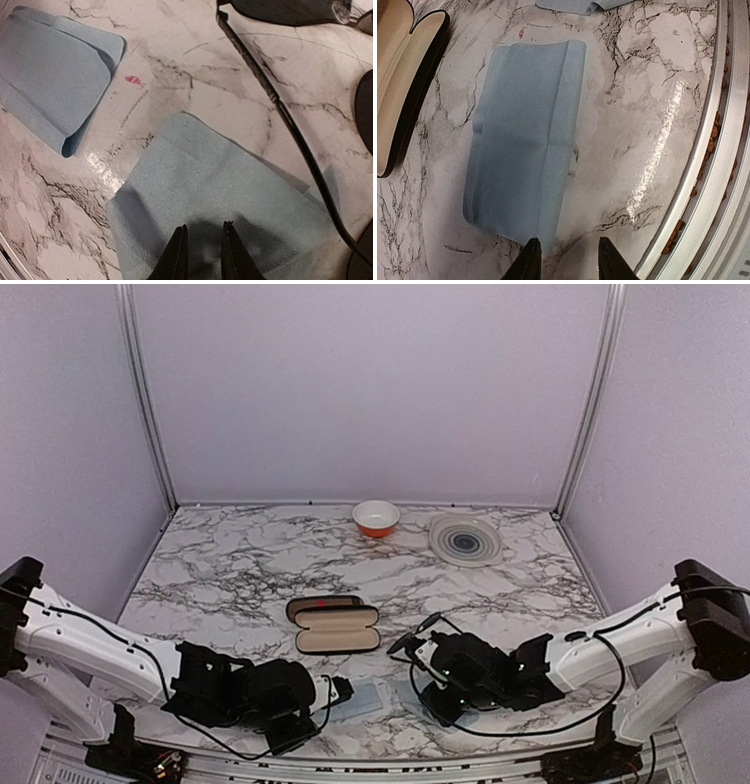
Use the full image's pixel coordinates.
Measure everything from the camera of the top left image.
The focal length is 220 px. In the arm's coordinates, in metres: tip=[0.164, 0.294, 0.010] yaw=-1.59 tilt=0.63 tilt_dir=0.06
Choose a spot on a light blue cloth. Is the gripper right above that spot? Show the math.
Light blue cloth: at (220, 189)
Spot straight below the gripper: (204, 235)
Offset right in the picture ≈ 0.007 m
Offset up in the picture ≈ 0.022 m
Picture right, in the arm's axes = (cos(yaw), sin(yaw)) = (cos(-1.59), sin(-1.59)) = (-0.019, -1.000)
Picture up, in the arm's axes = (-sin(yaw), cos(yaw)) = (1.000, -0.019)
Move = offset right * picture right + offset up * picture up = 0.007 * (-0.019, -1.000) + 0.022 * (1.000, -0.019) = (0.022, -0.007) m
Target = tip + move = (0.164, 0.294) + (0.022, -0.007) = (0.186, 0.287) m
Length of the move = sqrt(0.022^2 + (-0.007)^2) = 0.023 m
Lined up (within 0.02 m)? 0.023 >= 0.02, so no
